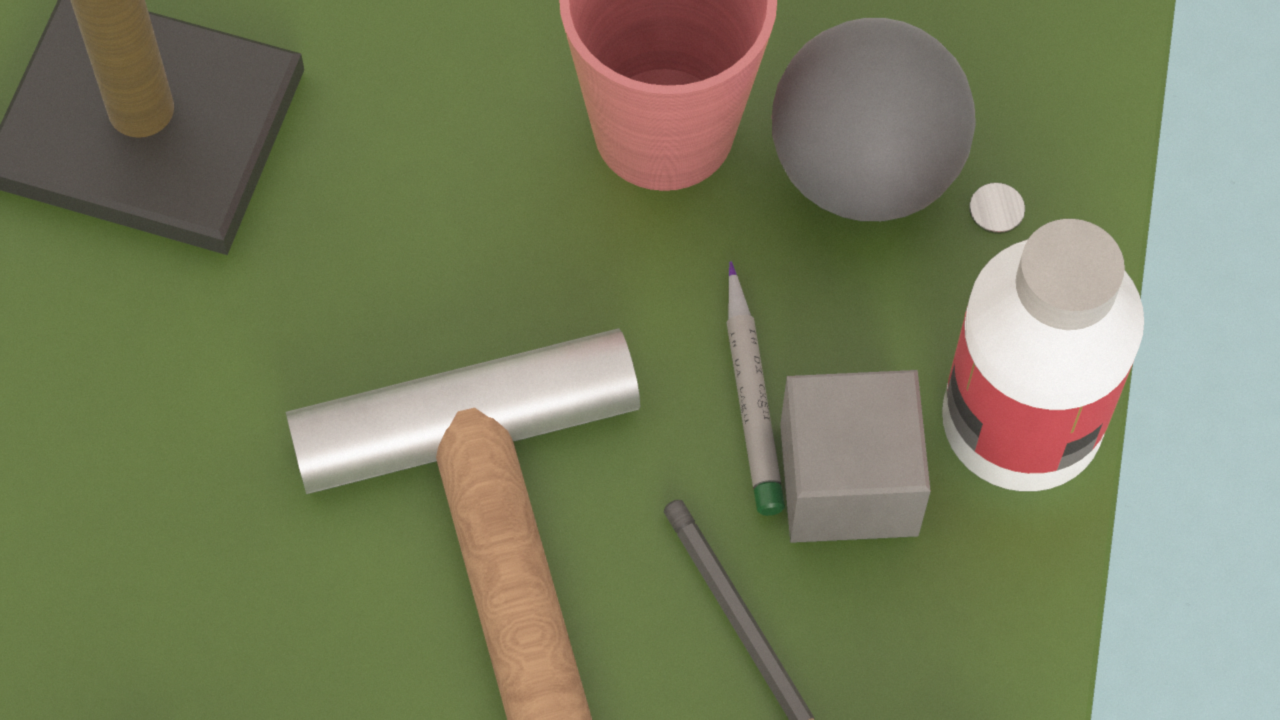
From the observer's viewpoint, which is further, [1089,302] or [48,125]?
[48,125]

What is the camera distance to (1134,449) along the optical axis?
1.68 m

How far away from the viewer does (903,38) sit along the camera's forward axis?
916 mm

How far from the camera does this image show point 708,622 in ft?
2.95

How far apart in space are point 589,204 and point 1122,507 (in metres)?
0.78

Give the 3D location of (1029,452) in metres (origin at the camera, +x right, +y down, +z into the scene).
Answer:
(0.121, 0.029, 0.890)

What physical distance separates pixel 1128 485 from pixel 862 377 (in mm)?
812

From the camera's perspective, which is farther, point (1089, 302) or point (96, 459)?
point (96, 459)

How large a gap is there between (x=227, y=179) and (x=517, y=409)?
13.1 centimetres

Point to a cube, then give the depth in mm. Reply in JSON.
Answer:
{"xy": [854, 456], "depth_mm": 879}

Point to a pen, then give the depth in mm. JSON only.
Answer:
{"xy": [753, 402], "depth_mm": 921}

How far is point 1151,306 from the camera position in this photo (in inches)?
67.64

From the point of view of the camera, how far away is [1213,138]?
176.6cm

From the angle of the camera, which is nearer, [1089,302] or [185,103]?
[1089,302]

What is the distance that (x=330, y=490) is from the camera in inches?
36.09

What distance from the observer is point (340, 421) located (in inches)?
35.36

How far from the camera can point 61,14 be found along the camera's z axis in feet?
3.19

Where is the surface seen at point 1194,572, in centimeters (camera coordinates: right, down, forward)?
(32.0, 12.3, 164.7)

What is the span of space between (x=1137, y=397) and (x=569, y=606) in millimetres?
855
